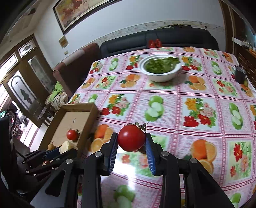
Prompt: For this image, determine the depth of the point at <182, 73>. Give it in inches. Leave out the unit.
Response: 12.4

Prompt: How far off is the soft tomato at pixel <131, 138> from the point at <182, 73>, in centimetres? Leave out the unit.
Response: 33.0

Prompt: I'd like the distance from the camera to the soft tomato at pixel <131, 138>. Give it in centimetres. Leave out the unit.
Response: 10.5

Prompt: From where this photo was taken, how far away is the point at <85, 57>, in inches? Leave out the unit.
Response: 51.7

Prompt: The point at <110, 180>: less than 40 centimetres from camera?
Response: Yes

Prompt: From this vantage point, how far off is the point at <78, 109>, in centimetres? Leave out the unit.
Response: 33.5

